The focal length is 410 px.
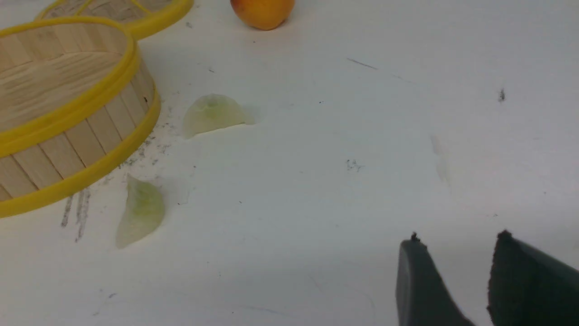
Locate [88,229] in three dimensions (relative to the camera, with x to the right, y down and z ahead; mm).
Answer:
(-153, 43, 302)

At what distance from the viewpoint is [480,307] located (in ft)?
0.741

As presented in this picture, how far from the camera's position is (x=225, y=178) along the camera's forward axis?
0.325 metres

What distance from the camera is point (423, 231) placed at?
26.6 centimetres

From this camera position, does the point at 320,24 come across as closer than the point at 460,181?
No

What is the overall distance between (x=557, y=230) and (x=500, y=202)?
0.120ft

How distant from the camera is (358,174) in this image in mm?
311

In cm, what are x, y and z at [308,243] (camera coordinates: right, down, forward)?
(0.7, 4.8, 27.0)

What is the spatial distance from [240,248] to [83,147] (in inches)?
6.06

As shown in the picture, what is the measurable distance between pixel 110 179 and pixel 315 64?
0.768 feet

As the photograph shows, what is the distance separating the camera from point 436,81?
0.389 metres

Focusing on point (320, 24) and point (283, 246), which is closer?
point (283, 246)

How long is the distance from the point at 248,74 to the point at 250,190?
17.5 centimetres

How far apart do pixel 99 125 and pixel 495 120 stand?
31.9 centimetres

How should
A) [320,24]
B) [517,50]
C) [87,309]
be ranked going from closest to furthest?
[87,309] → [517,50] → [320,24]

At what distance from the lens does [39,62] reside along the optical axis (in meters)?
0.454

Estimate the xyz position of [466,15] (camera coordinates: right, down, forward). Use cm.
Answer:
(19.5, -18.0, 47.9)

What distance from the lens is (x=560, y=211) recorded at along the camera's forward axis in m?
0.265

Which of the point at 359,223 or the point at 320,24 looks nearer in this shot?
the point at 359,223

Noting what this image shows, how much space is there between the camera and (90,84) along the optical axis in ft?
1.323

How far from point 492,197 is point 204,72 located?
31.9cm

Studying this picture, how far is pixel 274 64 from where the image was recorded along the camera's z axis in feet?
1.471

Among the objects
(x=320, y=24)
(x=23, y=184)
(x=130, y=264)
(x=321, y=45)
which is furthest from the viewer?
(x=320, y=24)
